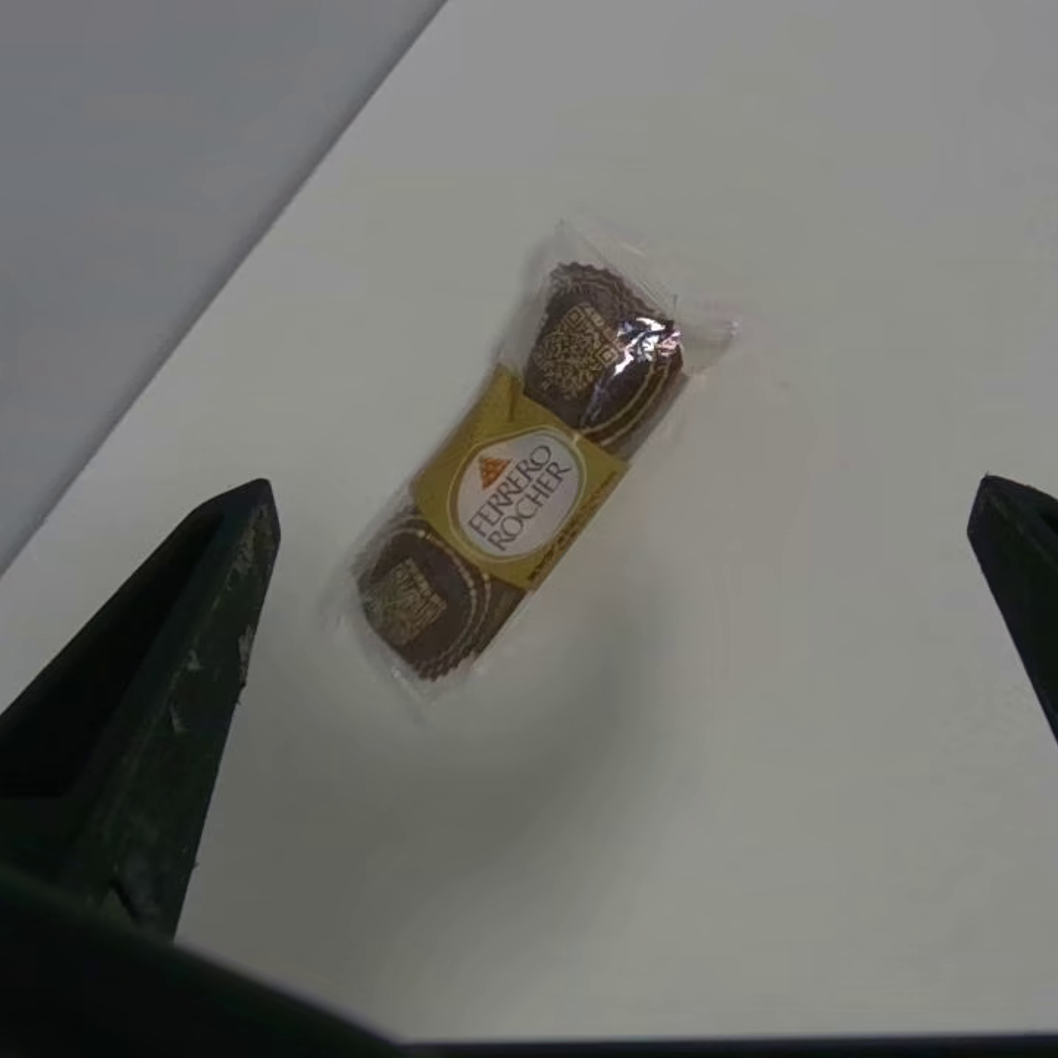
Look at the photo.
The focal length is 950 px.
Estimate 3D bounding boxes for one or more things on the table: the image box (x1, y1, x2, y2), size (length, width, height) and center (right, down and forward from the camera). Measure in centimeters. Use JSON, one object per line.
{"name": "ferrero rocher chocolate pack", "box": [351, 234, 695, 685], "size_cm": [12.0, 4.4, 3.8], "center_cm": [-0.2, -1.0, 25.1]}

